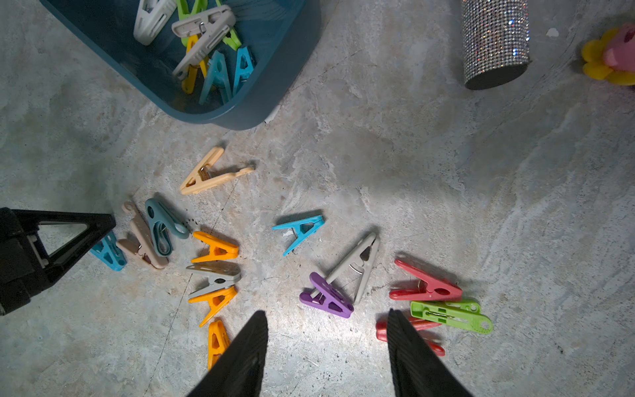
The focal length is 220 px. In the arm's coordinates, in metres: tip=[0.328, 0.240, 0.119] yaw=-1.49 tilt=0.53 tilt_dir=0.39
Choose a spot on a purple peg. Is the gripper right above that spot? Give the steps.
Purple peg: pixel (329, 301)
Going straight down, the gripper lands at: (341, 264)
Gap right in the image ≈ -0.011 m
Gap up in the image ≈ -0.030 m
Image right, in the arm's axes = (cos(yaw), sin(yaw)) = (cos(-1.49), sin(-1.49)) = (0.081, -0.997)
Image up, in the arm's axes = (-sin(yaw), cos(yaw)) = (0.997, 0.081)
Move = gap right · image right + gap up · image up = -0.011 · (0.081, -0.997) + (-0.030) · (0.997, 0.081) = (-0.031, 0.009) m
Target = tip + move = (0.328, 0.240) + (-0.031, 0.009) = (0.297, 0.249) m
Length of the move = √((-0.031)² + 0.009²) = 0.032 m
Lined up (within 0.02 m)? 0.032 ≥ 0.02, so no
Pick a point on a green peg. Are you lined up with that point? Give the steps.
Green peg: pixel (459, 315)
Going straight down, the gripper lands at: (341, 264)
Gap right in the image ≈ 0.091 m
Gap up in the image ≈ -0.030 m
Image right, in the arm's axes = (cos(yaw), sin(yaw)) = (cos(-1.49), sin(-1.49)) = (0.081, -0.997)
Image up, in the arm's axes = (-sin(yaw), cos(yaw)) = (0.997, 0.081)
Move = gap right · image right + gap up · image up = 0.091 · (0.081, -0.997) + (-0.030) · (0.997, 0.081) = (-0.023, -0.093) m
Target = tip + move = (0.328, 0.240) + (-0.023, -0.093) = (0.305, 0.147) m
Length of the move = √((-0.023)² + (-0.093)²) = 0.096 m
Lined up (within 0.02 m)? 0.096 ≥ 0.02, so no
